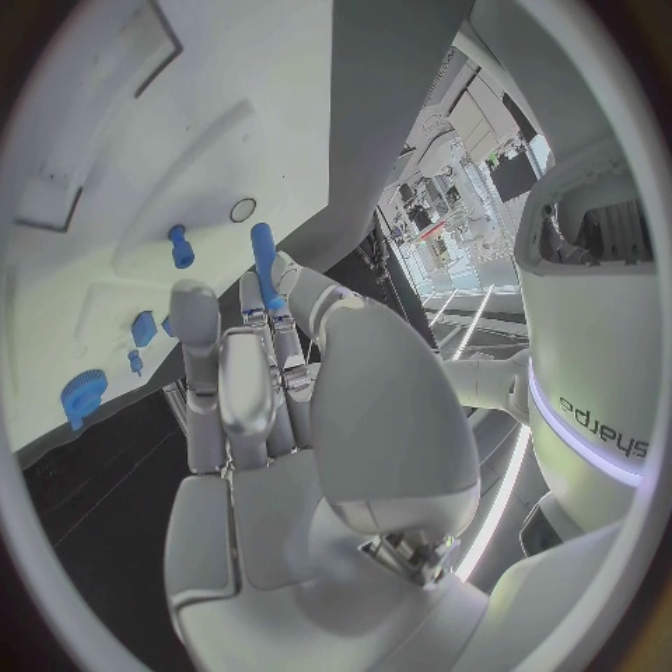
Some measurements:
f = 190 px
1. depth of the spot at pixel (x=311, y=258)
about 387 millimeters
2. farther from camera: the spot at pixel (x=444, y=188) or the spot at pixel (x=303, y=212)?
the spot at pixel (x=444, y=188)
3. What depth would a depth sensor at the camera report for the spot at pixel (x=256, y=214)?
about 145 millimeters
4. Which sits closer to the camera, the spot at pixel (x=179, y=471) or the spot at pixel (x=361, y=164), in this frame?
the spot at pixel (x=361, y=164)
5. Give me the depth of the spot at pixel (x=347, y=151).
about 151 millimeters
